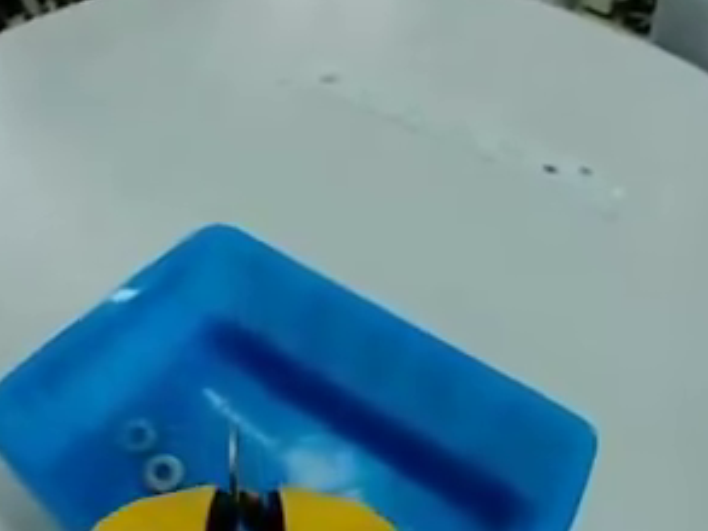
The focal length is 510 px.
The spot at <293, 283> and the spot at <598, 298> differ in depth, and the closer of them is the spot at <293, 283>.
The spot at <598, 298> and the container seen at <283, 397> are 18.5 centimetres apart.
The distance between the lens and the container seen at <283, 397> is 20.2 centimetres.
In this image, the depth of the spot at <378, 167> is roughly 33.5 centimetres.
